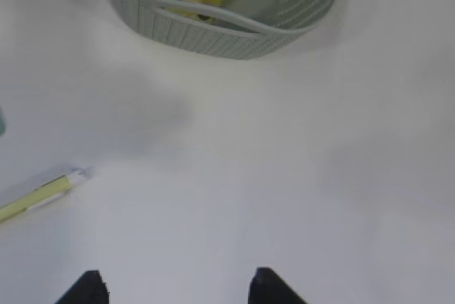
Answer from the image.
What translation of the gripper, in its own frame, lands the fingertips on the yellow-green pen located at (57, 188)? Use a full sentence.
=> The hand-frame displacement from the fingertips to the yellow-green pen located at (57, 188) is 0.081 m left, 0.051 m down and 0.182 m forward.
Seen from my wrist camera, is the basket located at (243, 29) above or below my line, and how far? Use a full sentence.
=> In the tool frame, the up-or-down offset from the tool line to the basket is 0.055 m up.
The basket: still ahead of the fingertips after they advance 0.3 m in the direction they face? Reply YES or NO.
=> NO
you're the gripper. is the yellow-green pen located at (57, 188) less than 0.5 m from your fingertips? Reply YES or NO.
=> YES
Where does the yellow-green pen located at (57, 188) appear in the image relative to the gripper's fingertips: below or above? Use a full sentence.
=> In the image, the yellow-green pen located at (57, 188) is above the gripper's fingertips.
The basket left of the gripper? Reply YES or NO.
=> NO
